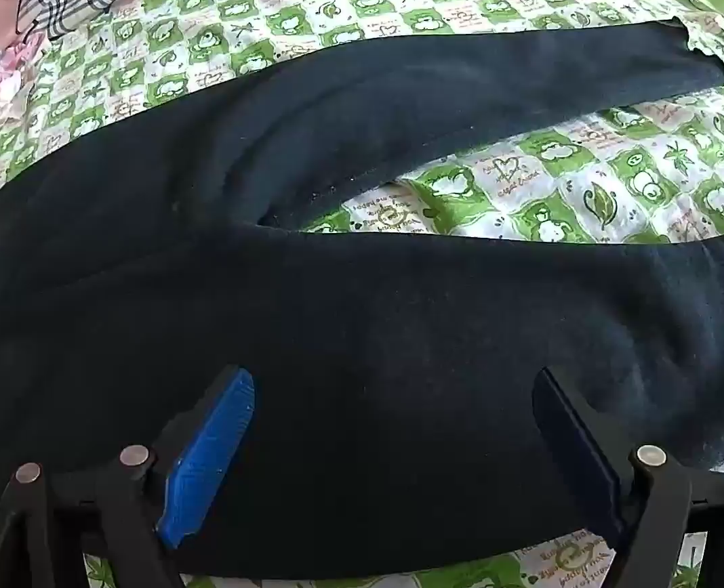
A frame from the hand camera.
From the viewpoint of this photo, the spot at pixel (x=379, y=204) is 22.9 cm away.
Seen from the camera, of the black pants at (x=333, y=344) and the spot at pixel (x=119, y=230) the further one is the spot at pixel (x=119, y=230).
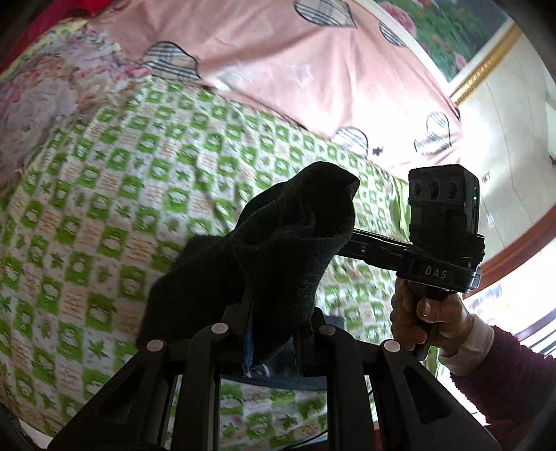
From the viewpoint of this photo, the green-and-white checked bed cover at (x=104, y=208) is 23.3 cm away.
Seen from the camera, of the spot at pixel (x=295, y=279) and the spot at pixel (x=447, y=221) the further one is the spot at pixel (x=447, y=221).
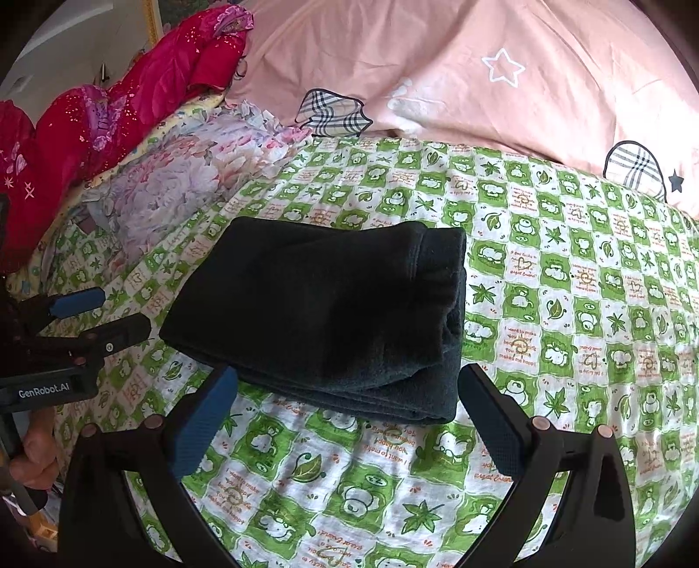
From the viewpoint of this photo, the bedsheet at (x=568, y=284) is 20.4 cm away.
Seen from the camera, of the spot at pixel (x=134, y=251) and the spot at pixel (x=534, y=195) the further one is the spot at pixel (x=134, y=251).
